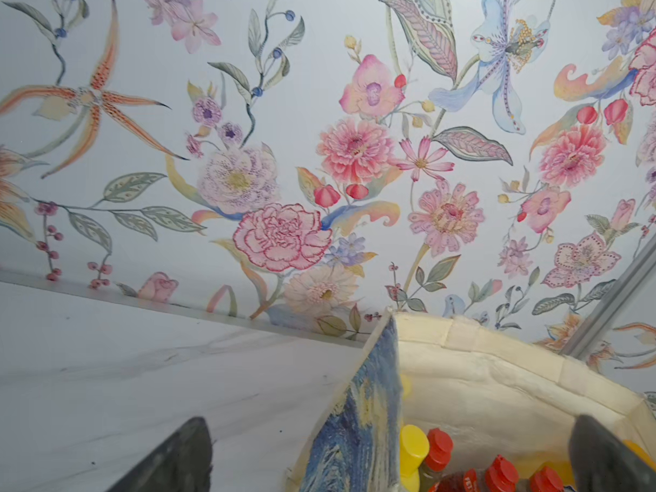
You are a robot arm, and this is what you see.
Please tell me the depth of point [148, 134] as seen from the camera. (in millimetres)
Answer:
545 millimetres
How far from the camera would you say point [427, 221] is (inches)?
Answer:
25.5 inches
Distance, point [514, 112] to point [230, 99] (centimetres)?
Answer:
44.2 centimetres
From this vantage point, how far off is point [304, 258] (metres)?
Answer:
0.665 metres
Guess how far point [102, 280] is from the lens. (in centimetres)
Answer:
65.3 centimetres
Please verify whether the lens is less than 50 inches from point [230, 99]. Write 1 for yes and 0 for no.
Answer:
1
